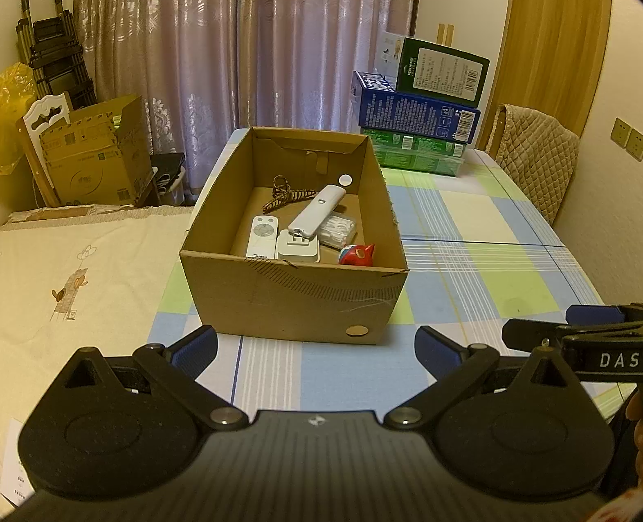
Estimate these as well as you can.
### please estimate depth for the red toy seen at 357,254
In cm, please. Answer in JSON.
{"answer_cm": 37.2}

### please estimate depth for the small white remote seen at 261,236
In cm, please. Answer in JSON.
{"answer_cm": 46.0}

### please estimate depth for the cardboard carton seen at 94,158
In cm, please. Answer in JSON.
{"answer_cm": 87.0}

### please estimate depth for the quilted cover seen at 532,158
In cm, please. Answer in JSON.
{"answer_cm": 81.1}

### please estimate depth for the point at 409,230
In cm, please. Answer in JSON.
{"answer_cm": 53.3}

